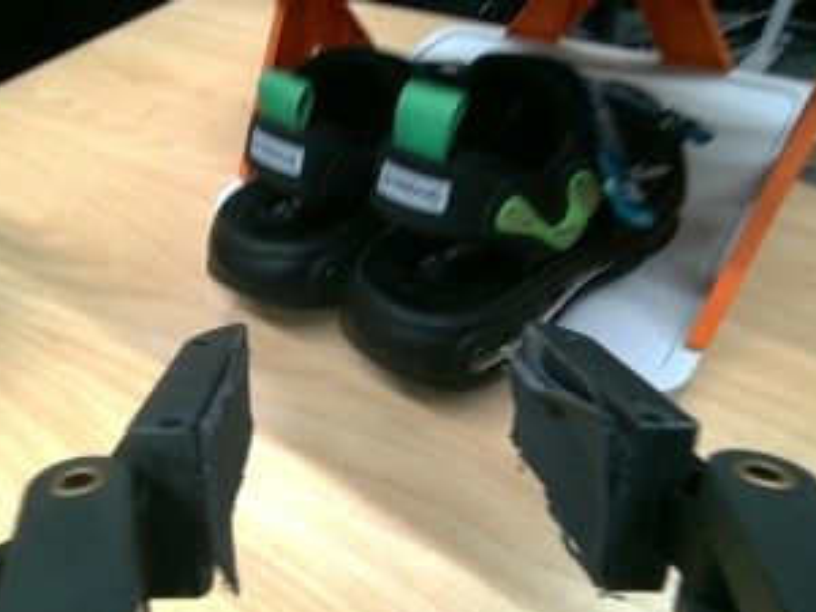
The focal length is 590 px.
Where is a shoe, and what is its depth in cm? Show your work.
Location: (531, 183)
Edge pixels: (459, 386), (571, 68)
Size in pixels = √((571 - 459)² + (386 - 68)²) = 337 px
Real size ≈ 11.9 cm
Depth = focal length × real size / size in pixels = 590 × 11.9 / 337 = 20.8 cm
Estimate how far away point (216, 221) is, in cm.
25.5
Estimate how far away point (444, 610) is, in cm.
18.2
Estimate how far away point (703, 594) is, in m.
0.066
